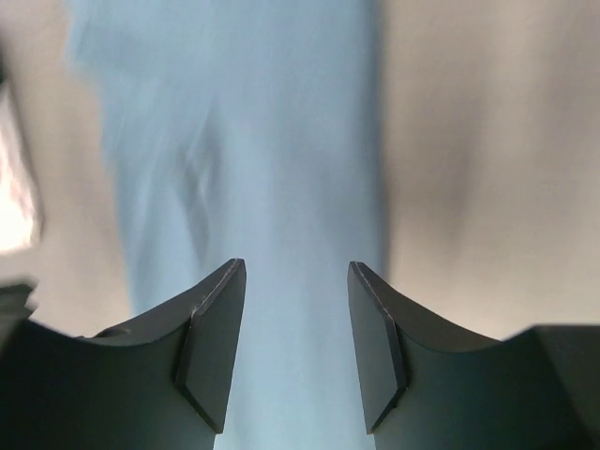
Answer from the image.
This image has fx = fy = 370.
- depth at the surface at 557,158: 6.0 inches
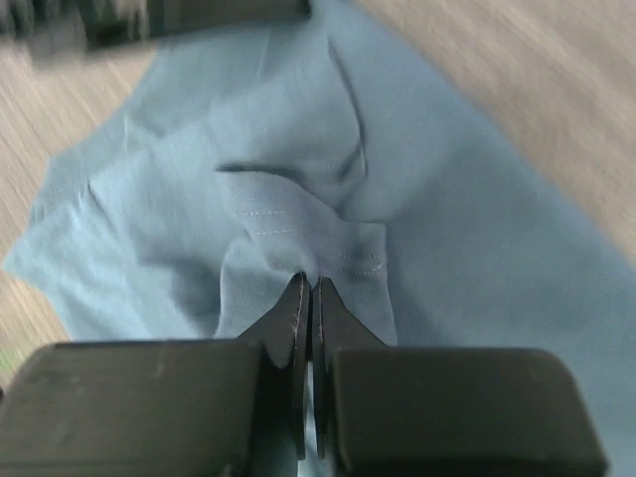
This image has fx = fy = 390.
- depth at the surface at 549,308: 5.4 inches
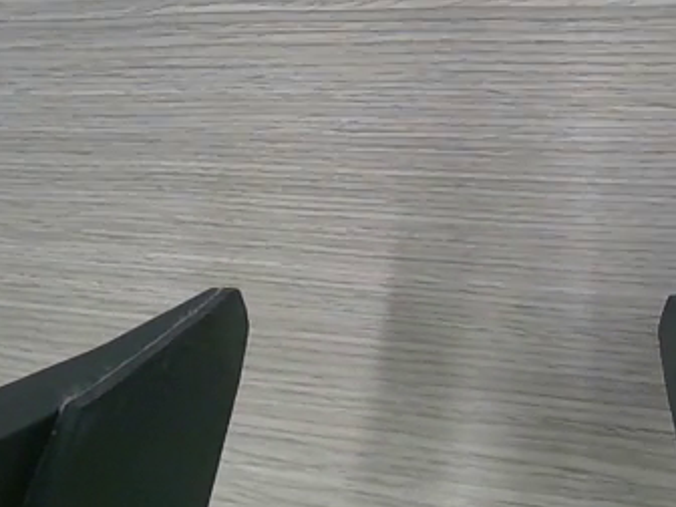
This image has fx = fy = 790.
- depth at the surface at 431,387: 8.9 inches
